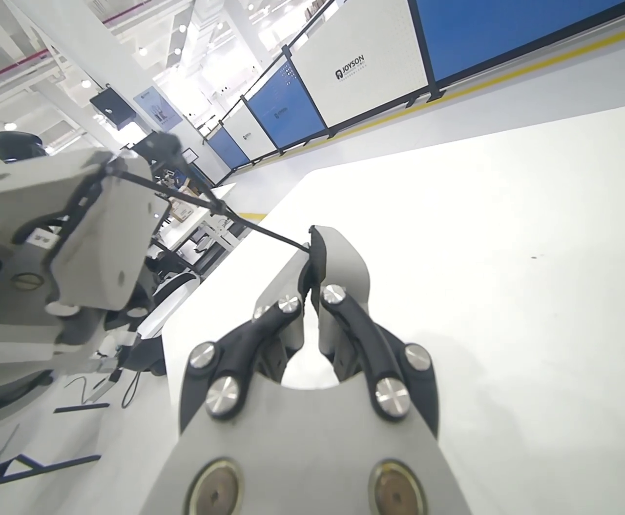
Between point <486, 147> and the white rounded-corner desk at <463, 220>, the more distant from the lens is point <486, 147>.
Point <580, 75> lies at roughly 1.272 m from the camera.
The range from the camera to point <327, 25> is 2.081 m.
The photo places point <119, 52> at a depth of 2.784 m.
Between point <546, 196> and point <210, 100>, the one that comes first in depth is point <546, 196>.
